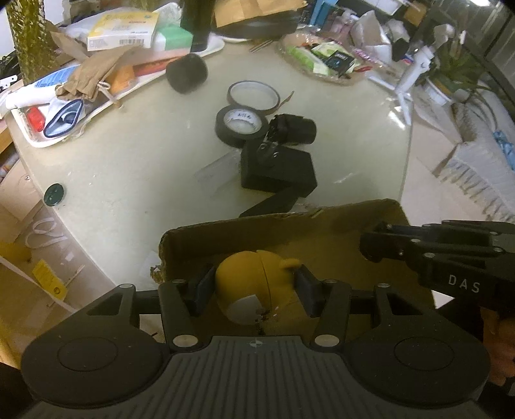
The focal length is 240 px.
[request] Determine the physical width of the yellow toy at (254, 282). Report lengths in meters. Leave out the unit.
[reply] 0.045
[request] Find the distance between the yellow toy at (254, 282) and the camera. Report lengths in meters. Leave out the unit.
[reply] 0.130
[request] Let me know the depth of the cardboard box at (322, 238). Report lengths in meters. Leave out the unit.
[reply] 0.261
